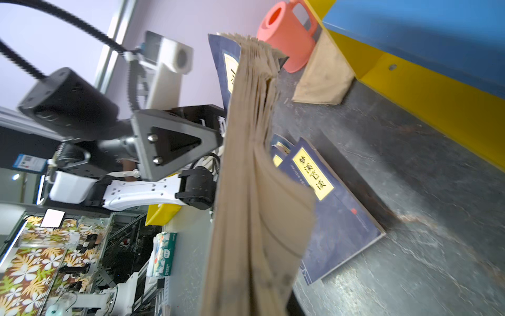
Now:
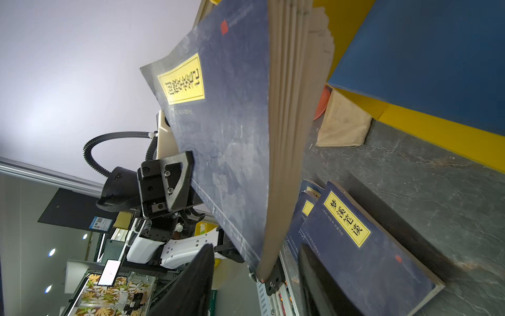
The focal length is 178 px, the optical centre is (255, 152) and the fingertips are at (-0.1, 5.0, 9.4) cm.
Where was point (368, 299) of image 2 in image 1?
[320, 243]
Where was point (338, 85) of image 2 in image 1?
[333, 25]
